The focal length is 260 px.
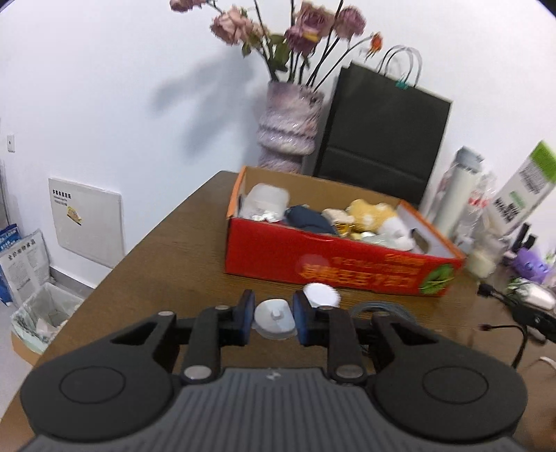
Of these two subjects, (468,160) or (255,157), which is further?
(255,157)

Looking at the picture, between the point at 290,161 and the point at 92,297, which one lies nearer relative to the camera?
the point at 92,297

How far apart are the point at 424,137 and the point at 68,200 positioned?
3.776 feet

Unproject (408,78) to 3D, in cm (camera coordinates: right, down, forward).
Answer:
(33.7, -38.7, 50.5)

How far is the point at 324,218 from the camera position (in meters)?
0.390

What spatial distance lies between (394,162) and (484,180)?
1.179ft

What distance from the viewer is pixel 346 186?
47.2cm

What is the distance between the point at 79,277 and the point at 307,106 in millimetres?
1184

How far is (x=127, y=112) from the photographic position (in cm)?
61.5

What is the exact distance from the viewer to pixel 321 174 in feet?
1.760

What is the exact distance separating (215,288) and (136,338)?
18.7cm

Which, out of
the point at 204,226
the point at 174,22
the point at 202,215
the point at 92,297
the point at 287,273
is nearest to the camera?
the point at 92,297

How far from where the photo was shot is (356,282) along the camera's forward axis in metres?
0.294

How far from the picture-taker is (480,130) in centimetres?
52.5

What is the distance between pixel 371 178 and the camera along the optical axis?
52.8 centimetres

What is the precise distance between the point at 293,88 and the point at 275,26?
0.230 m

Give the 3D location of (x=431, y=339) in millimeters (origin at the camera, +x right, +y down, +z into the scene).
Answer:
(53, 36, 71)

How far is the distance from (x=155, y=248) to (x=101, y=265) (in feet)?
2.684

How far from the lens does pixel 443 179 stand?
60.3 cm

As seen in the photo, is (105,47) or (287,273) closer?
(287,273)

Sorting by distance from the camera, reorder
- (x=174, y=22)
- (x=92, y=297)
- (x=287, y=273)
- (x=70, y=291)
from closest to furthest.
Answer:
(x=92, y=297) < (x=287, y=273) < (x=174, y=22) < (x=70, y=291)

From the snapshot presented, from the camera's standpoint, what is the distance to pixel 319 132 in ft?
1.964

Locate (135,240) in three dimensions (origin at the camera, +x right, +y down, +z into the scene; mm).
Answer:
(-483, 28, 808)
